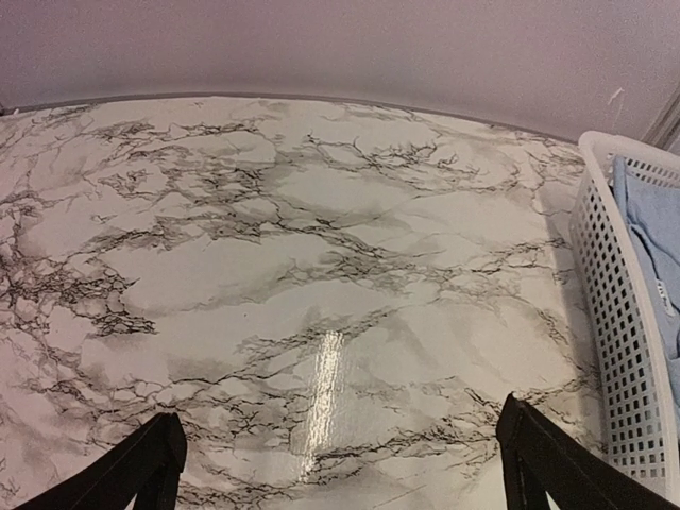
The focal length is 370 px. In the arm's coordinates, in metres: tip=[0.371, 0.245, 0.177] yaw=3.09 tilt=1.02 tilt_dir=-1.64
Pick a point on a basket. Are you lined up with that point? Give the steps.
Basket: at (622, 320)
Spot straight below the gripper: (329, 452)
Offset right in the image: about 0.224 m
Offset up in the image: about 0.063 m
Image right, in the arm's axes = (cos(yaw), sin(yaw)) = (cos(3.09), sin(3.09)) = (-0.999, 0.052)
Image up, in the arm's axes = (-sin(yaw), cos(yaw)) = (-0.052, -0.999)
Move = offset right * image right + offset up * image up = 0.224 * (-0.999, 0.052) + 0.063 * (-0.052, -0.999) = (-0.227, -0.051) m
Goal = tip + move = (0.371, 0.245) + (-0.227, -0.051) = (0.144, 0.194) m
Length of the move = sqrt((-0.227)^2 + (-0.051)^2) = 0.233 m
Lined up (within 0.02 m)? 0.233 >= 0.02, so no
